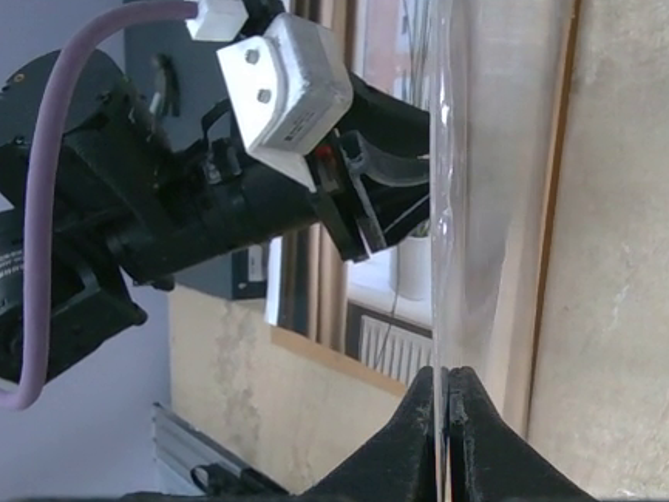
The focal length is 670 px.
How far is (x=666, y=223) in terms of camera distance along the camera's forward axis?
12.34 inches

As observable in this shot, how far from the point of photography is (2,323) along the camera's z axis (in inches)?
13.22

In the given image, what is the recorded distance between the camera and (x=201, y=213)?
346 mm

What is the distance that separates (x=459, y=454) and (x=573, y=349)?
29.7 centimetres

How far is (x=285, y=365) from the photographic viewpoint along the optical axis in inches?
25.50

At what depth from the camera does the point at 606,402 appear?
0.343 m

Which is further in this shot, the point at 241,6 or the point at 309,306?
the point at 309,306

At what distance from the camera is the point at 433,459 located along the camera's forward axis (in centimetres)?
9.1

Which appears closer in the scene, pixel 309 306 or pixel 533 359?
pixel 533 359

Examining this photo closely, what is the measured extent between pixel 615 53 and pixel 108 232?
0.878 ft

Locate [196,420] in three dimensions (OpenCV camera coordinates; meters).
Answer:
(-0.163, 0.207, 0.839)

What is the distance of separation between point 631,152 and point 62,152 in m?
0.264

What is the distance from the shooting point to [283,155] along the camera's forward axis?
0.301m

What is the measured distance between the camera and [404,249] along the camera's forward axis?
1.581ft

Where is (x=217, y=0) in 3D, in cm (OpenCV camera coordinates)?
(-4.3, -9.6, 27.8)

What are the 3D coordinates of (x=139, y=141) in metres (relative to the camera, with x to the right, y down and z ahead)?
(-0.083, -0.047, 0.317)

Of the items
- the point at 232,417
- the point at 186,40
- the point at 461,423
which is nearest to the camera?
the point at 461,423

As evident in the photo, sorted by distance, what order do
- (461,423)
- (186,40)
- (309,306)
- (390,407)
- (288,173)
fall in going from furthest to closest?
(186,40)
(309,306)
(390,407)
(288,173)
(461,423)

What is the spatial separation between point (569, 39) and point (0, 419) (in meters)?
0.791

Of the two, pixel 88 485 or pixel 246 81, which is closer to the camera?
pixel 246 81

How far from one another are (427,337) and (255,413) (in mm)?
301

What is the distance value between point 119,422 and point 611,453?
0.745 meters

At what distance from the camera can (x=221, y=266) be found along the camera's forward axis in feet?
2.136
